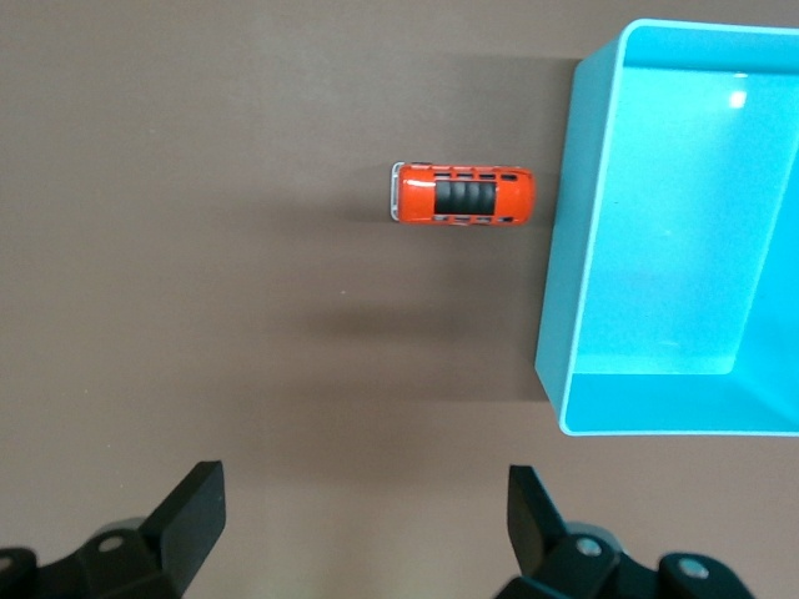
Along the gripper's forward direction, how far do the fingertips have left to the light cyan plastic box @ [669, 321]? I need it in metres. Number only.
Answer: 0.329
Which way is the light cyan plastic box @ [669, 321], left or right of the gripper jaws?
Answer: right
